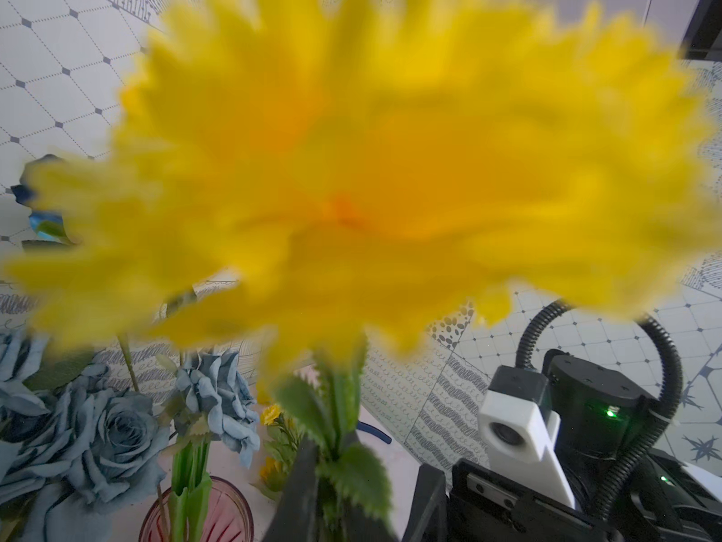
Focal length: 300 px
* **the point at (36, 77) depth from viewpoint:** 11.4 inches
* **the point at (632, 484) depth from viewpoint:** 10.8 inches
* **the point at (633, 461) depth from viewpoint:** 9.9 inches
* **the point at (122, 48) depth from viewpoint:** 13.1 inches
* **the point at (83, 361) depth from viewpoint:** 8.4 inches
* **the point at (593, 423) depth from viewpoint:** 10.2 inches
